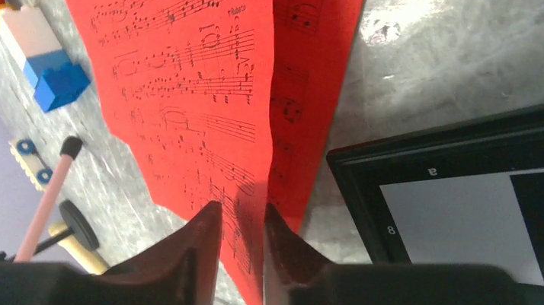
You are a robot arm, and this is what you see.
Measured from the fingertips, the black-framed chessboard at 456,189 is 8.5 cm away.
Measured from the fingertips, the blue block at 64,83 is 21.9 cm away.
